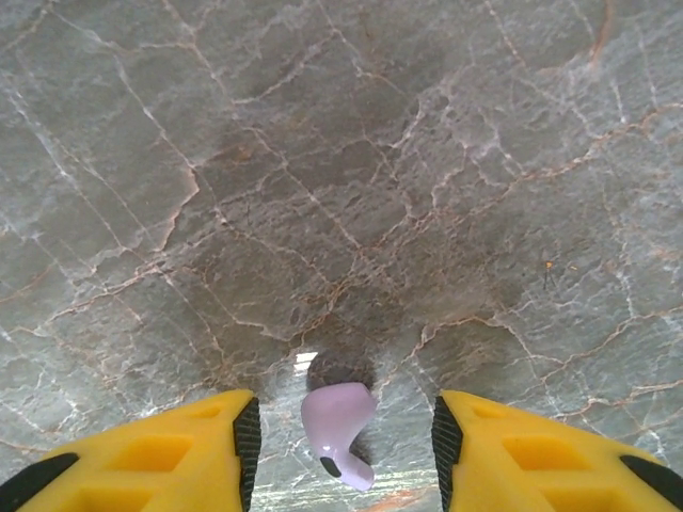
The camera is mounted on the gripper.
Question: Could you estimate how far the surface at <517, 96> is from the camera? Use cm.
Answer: That's 7.5 centimeters.

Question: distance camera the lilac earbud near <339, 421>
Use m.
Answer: About 0.089 meters.

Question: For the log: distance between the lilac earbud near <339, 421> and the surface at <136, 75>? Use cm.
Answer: Roughly 7.9 centimeters.

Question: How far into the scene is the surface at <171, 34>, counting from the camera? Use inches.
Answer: Its depth is about 2.9 inches.

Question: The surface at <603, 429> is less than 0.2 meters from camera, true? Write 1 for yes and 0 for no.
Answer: 1

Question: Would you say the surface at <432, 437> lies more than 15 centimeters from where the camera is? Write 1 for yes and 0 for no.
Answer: 0

